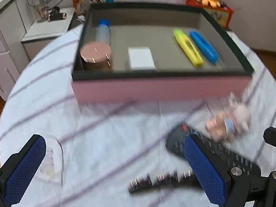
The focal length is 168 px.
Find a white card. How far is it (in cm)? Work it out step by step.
Position in the image: (141, 58)
Opposite edges: (128, 58), (152, 57)
Size in the image = sqrt((152 - 128)^2 + (58 - 57)^2) = 24 px
Real size ≈ 3.9 cm
Distance from the camera = focal length * real size / size in the image = 168 * 3.9 / 24 = 27.3 cm
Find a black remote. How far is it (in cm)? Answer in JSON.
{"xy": [174, 142], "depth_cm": 18.8}
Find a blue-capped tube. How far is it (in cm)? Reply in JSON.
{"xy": [104, 32], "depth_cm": 31.5}
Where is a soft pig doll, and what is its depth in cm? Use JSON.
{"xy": [229, 123], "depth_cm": 18.0}
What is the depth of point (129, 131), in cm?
20.7
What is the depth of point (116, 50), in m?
0.313
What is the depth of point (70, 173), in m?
0.171
